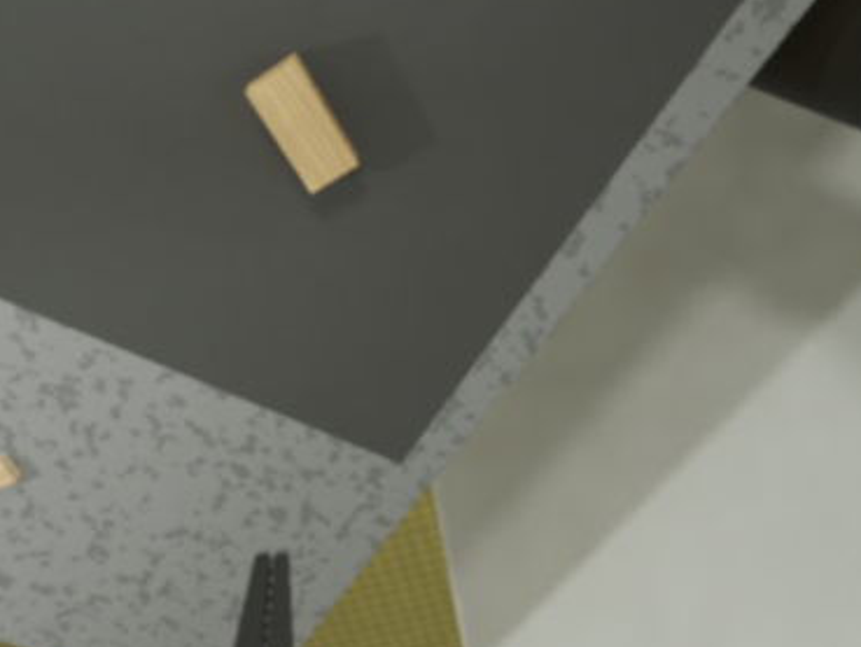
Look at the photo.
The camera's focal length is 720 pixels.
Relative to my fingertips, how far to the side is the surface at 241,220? left 4 centimeters
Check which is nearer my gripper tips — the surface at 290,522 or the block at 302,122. the block at 302,122
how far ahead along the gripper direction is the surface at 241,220 31 centimeters
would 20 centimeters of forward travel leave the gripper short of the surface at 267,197 yes
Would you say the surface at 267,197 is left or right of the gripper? left
